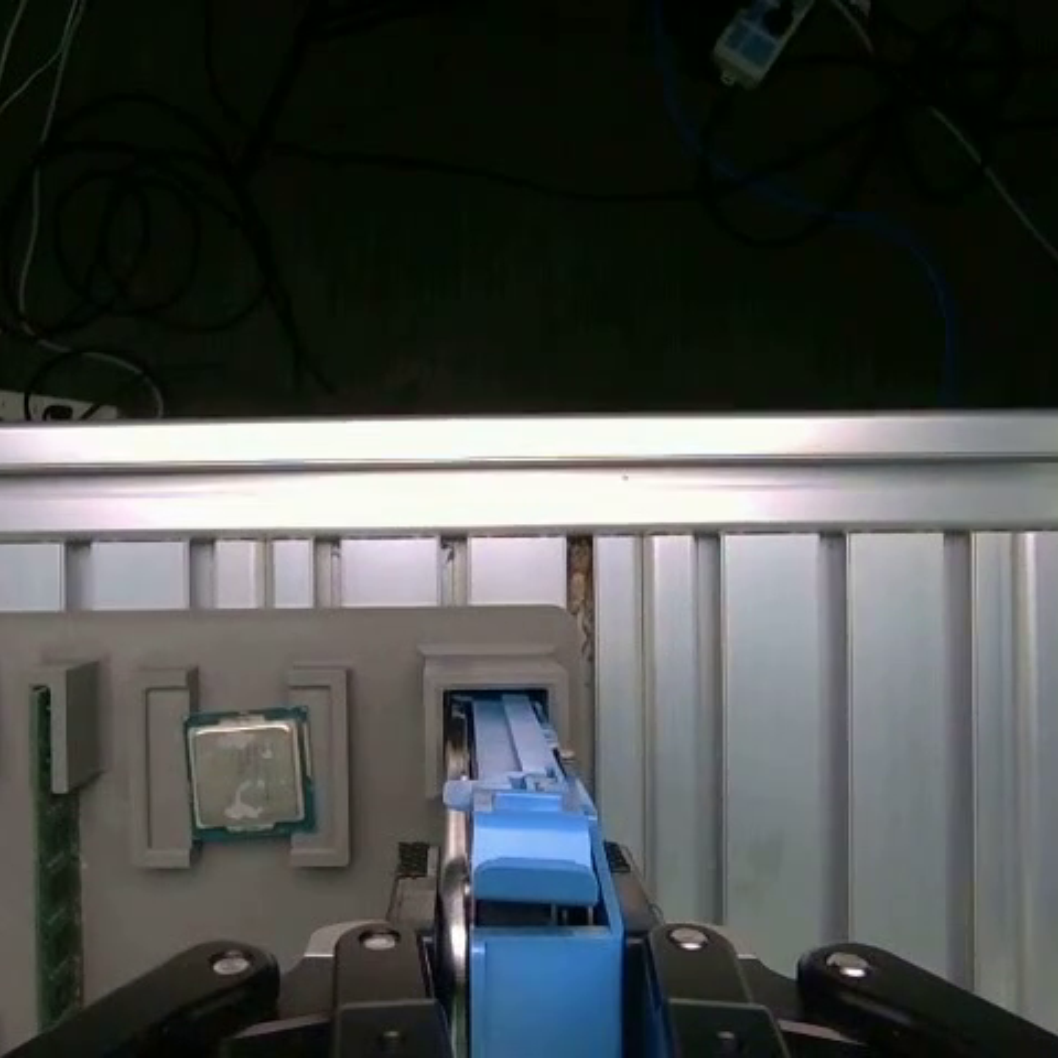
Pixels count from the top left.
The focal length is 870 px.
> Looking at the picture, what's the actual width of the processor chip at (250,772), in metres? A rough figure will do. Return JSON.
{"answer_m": 0.04}
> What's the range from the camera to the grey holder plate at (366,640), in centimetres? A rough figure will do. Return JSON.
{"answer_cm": 27}
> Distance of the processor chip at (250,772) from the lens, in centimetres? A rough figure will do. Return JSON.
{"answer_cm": 26}
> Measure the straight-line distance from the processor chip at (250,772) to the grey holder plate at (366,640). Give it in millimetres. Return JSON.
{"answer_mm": 52}
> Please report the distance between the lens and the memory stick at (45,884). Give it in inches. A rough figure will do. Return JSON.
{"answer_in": 10}
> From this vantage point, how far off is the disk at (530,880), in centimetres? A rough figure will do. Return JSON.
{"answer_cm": 12}
